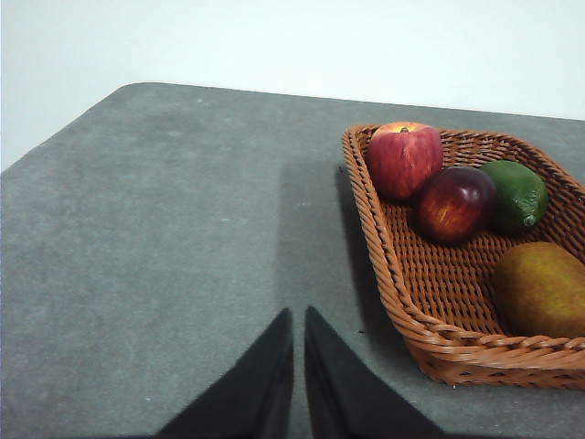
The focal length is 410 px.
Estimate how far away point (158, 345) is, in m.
0.25
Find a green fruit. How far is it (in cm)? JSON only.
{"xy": [515, 192], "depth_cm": 34.0}
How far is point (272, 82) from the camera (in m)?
0.69
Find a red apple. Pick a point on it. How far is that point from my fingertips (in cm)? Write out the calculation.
Where the fingertips would meet: at (302, 319), depth ≈ 12.3 cm
Red apple: at (403, 158), depth ≈ 36.2 cm
Ahead = object depth - fingertip depth = 36.2 - 12.3 = 23.9 cm
Right of the fingertips ≈ 9.0 cm
Down from the fingertips ≈ -8.3 cm
Total distance = √(ahead² + right² + down²) = √(23.9² + 9.0² + (-8.3)²) = 26.9 cm
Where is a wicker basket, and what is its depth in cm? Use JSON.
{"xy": [394, 264], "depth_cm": 23.5}
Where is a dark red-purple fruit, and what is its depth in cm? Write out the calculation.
Position in the image: (454, 204)
Edge pixels: (433, 239), (477, 169)
Span in pixels = √((477 - 433)² + (239 - 169)²) = 83 px
Physical span ≈ 6.6 cm
Depth = focal length · physical span / span in pixels = 410 · 6.6 / 83 = 32.6 cm
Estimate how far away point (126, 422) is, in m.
0.21
